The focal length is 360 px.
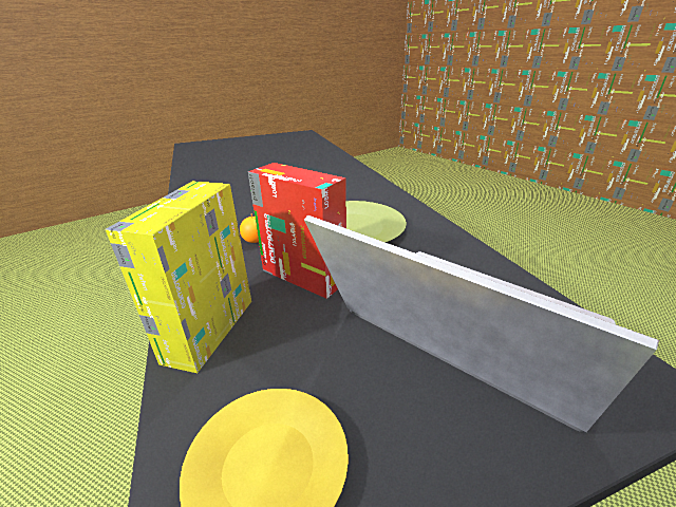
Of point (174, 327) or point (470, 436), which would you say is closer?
point (470, 436)

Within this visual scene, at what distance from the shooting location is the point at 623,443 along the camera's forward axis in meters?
0.39

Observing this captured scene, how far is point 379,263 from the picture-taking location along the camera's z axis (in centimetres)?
39.5

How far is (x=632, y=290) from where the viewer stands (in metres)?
2.11

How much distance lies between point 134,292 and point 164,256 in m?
0.08

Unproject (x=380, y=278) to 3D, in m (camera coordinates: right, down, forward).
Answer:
(0.051, 0.029, 0.421)

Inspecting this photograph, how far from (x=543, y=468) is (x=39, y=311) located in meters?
2.60

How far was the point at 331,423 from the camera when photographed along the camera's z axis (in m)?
0.40

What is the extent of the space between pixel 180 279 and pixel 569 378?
42.4 cm

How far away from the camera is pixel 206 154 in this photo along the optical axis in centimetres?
145.8

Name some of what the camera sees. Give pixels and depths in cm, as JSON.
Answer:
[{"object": "box", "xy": [185, 271], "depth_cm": 43.2}, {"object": "plate", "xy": [266, 454], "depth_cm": 38.0}, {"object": "laptop", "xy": [487, 325], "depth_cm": 35.2}]

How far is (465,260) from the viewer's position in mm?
714

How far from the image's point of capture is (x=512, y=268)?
2.243 feet

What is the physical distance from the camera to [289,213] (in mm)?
578

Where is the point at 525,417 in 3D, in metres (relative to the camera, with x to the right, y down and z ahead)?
(0.219, 0.192, 0.415)

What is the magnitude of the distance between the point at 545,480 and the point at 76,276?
282.7 cm

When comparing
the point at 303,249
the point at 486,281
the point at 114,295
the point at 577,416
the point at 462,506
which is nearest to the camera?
the point at 486,281
